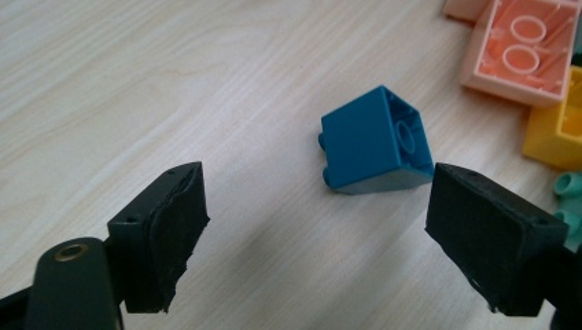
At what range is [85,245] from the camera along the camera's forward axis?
63mm

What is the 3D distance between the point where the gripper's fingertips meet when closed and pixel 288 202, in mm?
20

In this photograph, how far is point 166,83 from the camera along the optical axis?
15.3 centimetres

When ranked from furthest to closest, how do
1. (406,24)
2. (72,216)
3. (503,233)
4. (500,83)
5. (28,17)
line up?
(28,17) → (406,24) → (72,216) → (500,83) → (503,233)

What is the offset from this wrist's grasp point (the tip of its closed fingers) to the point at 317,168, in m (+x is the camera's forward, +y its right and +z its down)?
(0.018, 0.002, -0.006)

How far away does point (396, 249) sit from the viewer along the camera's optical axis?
0.12 m

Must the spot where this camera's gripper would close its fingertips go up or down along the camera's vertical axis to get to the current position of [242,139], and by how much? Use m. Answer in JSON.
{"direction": "up", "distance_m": 0.019}

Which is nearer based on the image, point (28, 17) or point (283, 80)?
point (283, 80)

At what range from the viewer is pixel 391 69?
146 mm

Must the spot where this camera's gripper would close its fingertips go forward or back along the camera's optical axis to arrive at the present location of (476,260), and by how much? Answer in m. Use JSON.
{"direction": "back", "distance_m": 0.040}

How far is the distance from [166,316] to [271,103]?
10.1 centimetres

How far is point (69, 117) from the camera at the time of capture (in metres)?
0.15

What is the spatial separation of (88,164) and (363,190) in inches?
5.02

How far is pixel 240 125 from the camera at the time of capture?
14.2cm

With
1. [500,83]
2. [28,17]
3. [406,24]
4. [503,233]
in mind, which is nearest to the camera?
[503,233]

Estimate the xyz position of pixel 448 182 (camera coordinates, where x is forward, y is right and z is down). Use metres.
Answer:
(0.084, 0.045, 0.005)

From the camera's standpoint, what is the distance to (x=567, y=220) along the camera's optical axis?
10.5 cm

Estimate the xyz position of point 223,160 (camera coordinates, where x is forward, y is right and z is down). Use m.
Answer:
(0.137, -0.031, -0.002)

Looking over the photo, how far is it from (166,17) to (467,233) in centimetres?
17.9

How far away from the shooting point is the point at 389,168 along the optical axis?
0.318 ft

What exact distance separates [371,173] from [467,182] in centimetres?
3.0

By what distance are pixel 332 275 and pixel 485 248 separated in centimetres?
5.9

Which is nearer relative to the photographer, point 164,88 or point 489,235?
point 489,235

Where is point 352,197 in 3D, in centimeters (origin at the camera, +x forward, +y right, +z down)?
(12.6, 2.6, 1.4)

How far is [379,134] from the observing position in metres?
0.10

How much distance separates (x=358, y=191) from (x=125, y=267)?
85 millimetres
